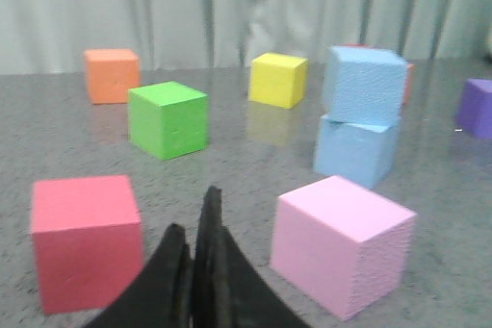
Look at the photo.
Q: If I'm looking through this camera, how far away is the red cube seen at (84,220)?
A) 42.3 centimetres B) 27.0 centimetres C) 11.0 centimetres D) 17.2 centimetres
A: B) 27.0 centimetres
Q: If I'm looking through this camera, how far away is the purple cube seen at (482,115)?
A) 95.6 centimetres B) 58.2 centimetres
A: B) 58.2 centimetres
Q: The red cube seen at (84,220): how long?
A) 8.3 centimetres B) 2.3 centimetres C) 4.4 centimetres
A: A) 8.3 centimetres
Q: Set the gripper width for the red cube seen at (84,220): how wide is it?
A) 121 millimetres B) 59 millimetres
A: B) 59 millimetres
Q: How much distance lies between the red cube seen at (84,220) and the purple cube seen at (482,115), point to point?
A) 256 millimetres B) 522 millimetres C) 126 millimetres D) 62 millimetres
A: B) 522 millimetres
